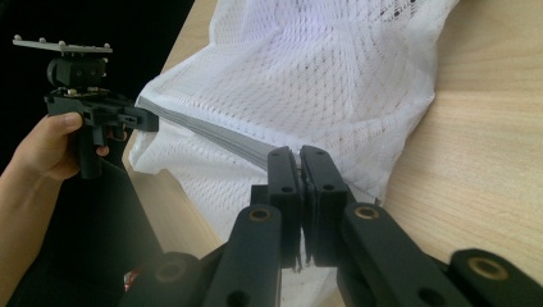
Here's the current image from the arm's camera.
In this image, the depth of the bag at (307, 77) is roughly 6.7 in.
In the depth comparison of pixel (136, 118) and pixel (380, 160), the closer one is pixel (380, 160).
The camera's distance to pixel (507, 73) comes out to 4.6 in.
From the viewpoint of this photo, pixel (41, 265) is 16.5 in away.
The real-world distance between pixel (307, 83) and pixel (341, 193) is approximately 4.2 in.
The camera sees pixel (518, 113) at a depth of 4.4 in.
